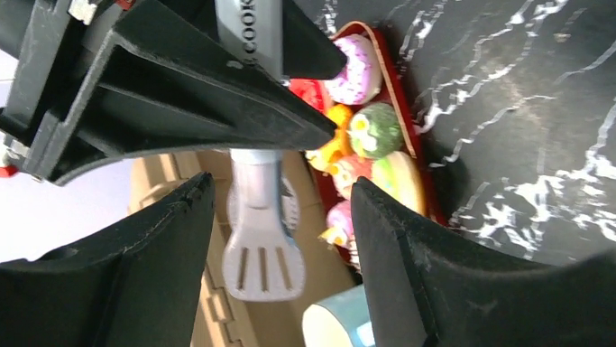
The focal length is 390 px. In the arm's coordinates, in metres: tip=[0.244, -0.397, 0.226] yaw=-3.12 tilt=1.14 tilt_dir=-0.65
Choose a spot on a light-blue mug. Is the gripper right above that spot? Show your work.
Light-blue mug: at (335, 319)
Spot straight below the gripper: (561, 117)
Offset right in the picture ≈ -0.088 m
Offset up in the picture ≈ -0.177 m
Picture right, in the arm's axes = (cos(yaw), sin(yaw)) = (cos(-3.12), sin(-3.12)) = (-1.000, -0.022)
Picture up, in the arm's axes = (-sin(yaw), cos(yaw)) = (0.022, -1.000)
Move = offset right · picture right + offset up · picture up = -0.088 · (-1.000, -0.022) + (-0.177) · (0.022, -1.000) = (0.084, 0.179) m
Goal = tip + move = (0.244, -0.397) + (0.084, 0.179) = (0.328, -0.218) m
Length of the move = √(0.084² + 0.179²) = 0.198 m
Lined up (within 0.02 m)? 0.198 ≥ 0.02, so no
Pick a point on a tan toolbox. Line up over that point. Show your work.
Tan toolbox: at (234, 323)
Spot straight below the gripper: (561, 117)
Offset right in the picture ≈ -0.162 m
Offset up in the picture ≈ -0.212 m
Picture right, in the arm's axes = (cos(yaw), sin(yaw)) = (cos(-3.12), sin(-3.12)) = (-1.000, -0.022)
Picture up, in the arm's axes = (-sin(yaw), cos(yaw)) = (0.022, -1.000)
Move = offset right · picture right + offset up · picture up = -0.162 · (-1.000, -0.022) + (-0.212) · (0.022, -1.000) = (0.157, 0.216) m
Goal = tip + move = (0.244, -0.397) + (0.157, 0.216) = (0.401, -0.181) m
Length of the move = √(0.157² + 0.216²) = 0.267 m
Already lined up (within 0.02 m)? 0.267 ≥ 0.02, so no
